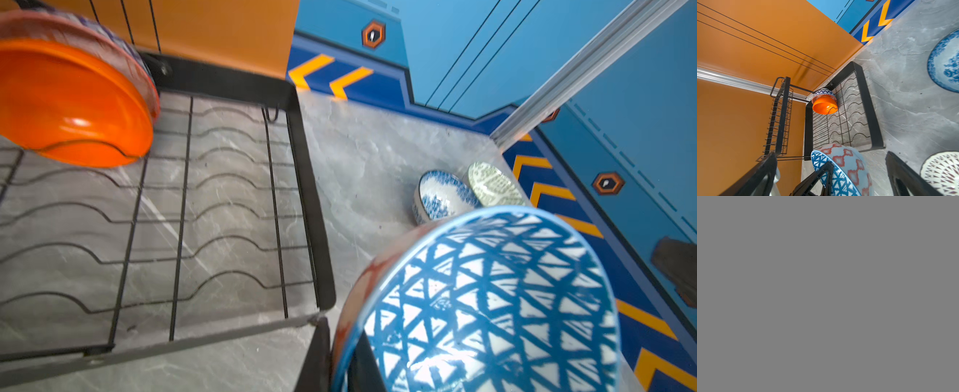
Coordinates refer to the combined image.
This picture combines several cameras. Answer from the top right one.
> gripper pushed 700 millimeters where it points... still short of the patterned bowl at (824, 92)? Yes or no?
no
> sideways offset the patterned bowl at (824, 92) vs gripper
22 millimeters to the left to line up with the patterned bowl at (824, 92).
